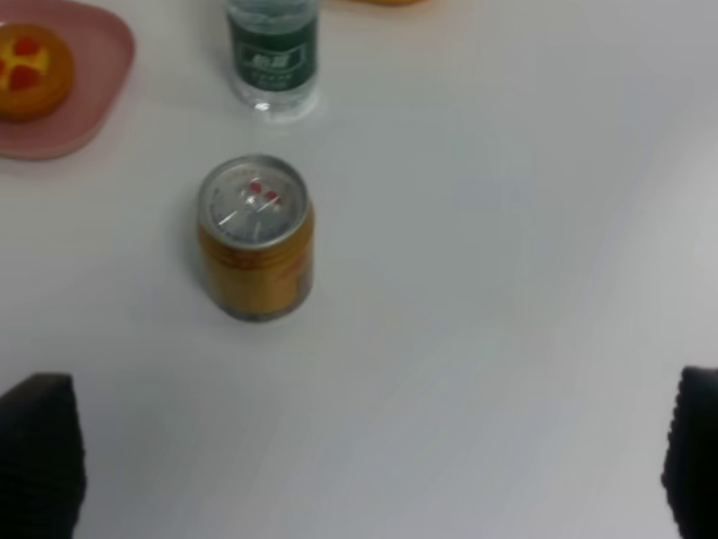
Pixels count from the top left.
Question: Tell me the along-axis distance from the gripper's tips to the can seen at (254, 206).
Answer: That'd be 29.9 centimetres.

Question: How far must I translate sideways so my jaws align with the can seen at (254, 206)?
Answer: Maybe 6.2 centimetres left.

